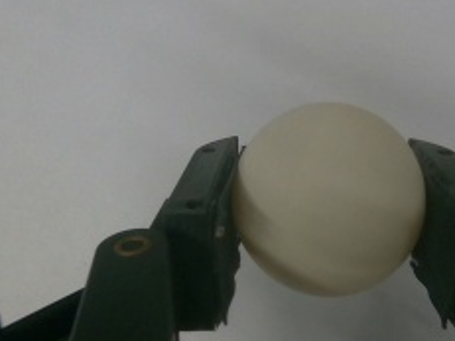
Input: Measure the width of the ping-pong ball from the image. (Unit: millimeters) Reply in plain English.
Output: Approximately 38 mm.
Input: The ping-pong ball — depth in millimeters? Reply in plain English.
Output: The camera is 81 mm from the ping-pong ball.
